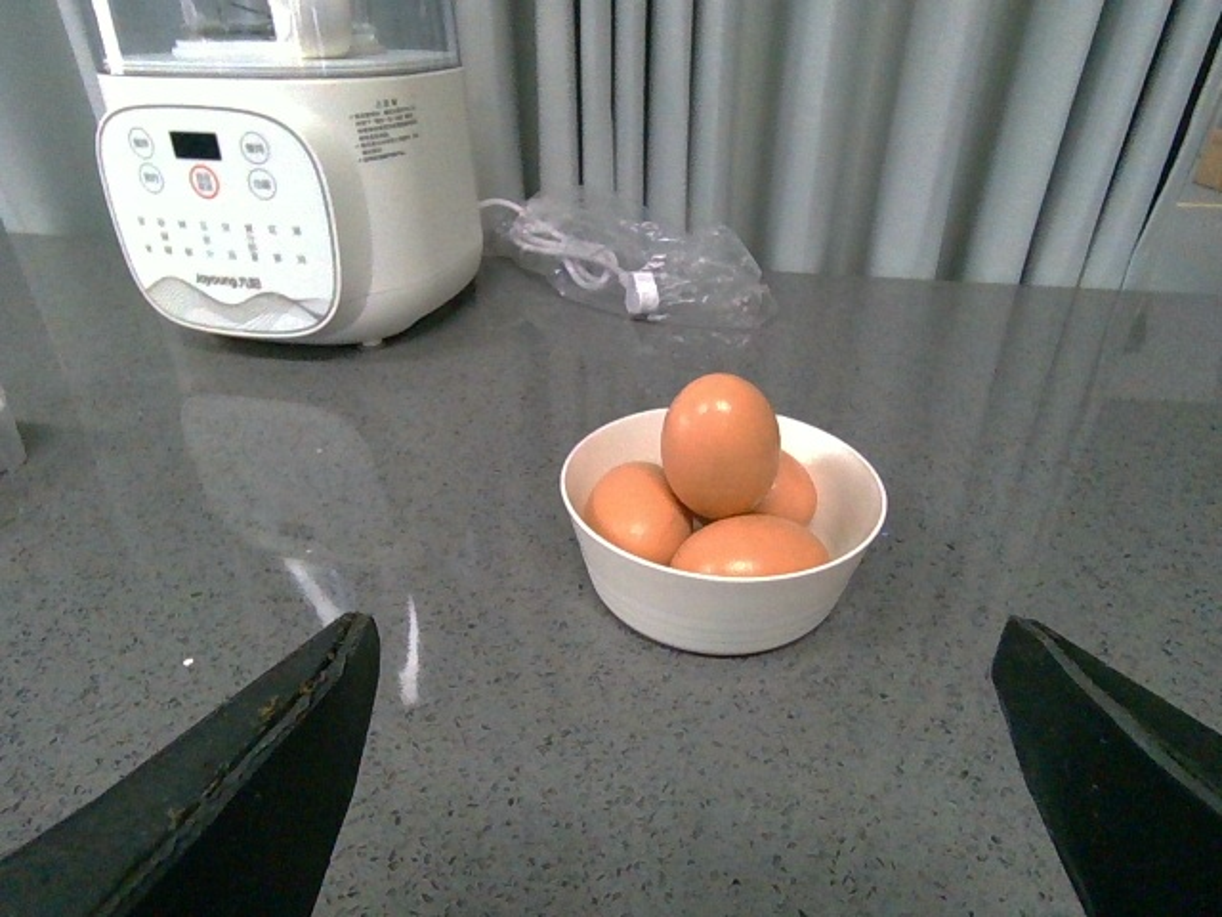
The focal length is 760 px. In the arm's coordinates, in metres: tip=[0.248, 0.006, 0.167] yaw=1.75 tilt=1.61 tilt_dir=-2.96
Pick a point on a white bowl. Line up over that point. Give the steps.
White bowl: at (726, 612)
Spot straight below the gripper: below the picture
Offset right in the picture ~ 0.026 m
Offset up in the picture ~ 0.113 m
Picture right, in the arm's axes = (cos(yaw), sin(yaw)) = (cos(1.75), sin(1.75)) = (-0.178, 0.984)
Picture up, in the arm's axes = (-sin(yaw), cos(yaw)) = (-0.984, -0.178)
Move = offset right * picture right + offset up * picture up = 0.026 * (-0.178, 0.984) + 0.113 * (-0.984, -0.178) = (-0.116, 0.005) m
New position = tip + move = (0.248, 0.006) + (-0.116, 0.005) = (0.132, 0.011) m
Distance to move = sqrt((-0.116)**2 + 0.005**2) = 0.116 m
Lined up already (within 0.02 m)? 0.116 >= 0.02, so no
